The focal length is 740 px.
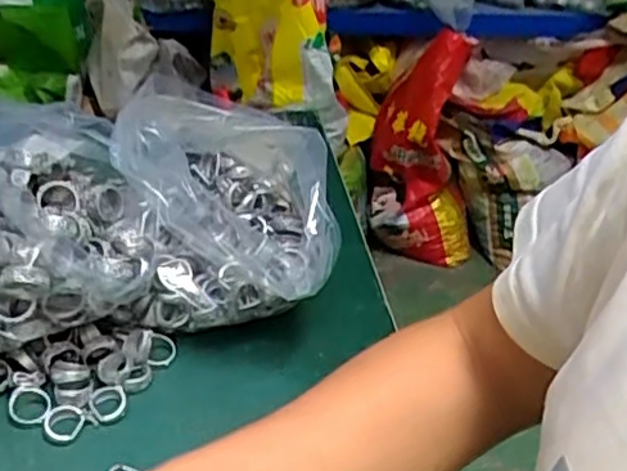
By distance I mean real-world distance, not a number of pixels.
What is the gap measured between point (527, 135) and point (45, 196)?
5.003 feet

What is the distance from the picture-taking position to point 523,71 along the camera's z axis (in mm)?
1898

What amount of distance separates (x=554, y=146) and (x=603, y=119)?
0.13m

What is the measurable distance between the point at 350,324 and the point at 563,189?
23.5cm

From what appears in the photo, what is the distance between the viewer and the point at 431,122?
5.520 ft

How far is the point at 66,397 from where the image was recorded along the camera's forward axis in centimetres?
46.5

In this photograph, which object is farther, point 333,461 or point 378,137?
point 378,137

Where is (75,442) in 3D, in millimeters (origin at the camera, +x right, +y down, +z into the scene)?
(-144, 125, 450)

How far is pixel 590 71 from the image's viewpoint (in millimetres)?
1874

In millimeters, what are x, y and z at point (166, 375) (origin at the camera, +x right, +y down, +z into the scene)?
(-98, 93, 495)

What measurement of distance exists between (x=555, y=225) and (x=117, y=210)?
1.032ft

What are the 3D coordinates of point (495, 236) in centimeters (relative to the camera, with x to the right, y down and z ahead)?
(47.9, 0.2, 192.5)

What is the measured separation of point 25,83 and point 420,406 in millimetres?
1490

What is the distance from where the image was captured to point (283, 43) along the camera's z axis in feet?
5.26

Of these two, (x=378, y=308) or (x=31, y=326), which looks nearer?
(x=31, y=326)

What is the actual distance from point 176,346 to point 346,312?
0.13m

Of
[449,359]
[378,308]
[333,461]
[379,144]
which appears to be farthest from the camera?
[379,144]

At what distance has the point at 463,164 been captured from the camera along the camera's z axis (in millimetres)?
1842

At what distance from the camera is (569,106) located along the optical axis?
1862mm

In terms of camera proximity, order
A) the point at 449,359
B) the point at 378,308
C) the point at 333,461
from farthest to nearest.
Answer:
the point at 378,308 > the point at 449,359 > the point at 333,461

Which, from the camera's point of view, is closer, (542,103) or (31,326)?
(31,326)

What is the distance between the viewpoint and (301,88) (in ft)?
5.40

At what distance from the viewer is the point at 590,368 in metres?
0.26
